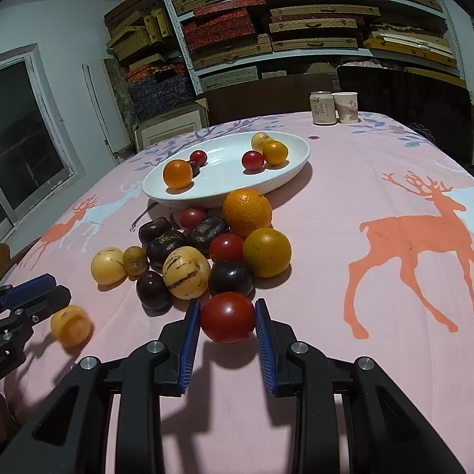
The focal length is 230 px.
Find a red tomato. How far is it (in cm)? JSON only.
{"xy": [226, 317], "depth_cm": 11.2}
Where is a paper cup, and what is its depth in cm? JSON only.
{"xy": [348, 108], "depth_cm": 43.0}
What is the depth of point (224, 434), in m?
0.093
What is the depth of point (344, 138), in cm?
37.3
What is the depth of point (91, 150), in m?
1.270
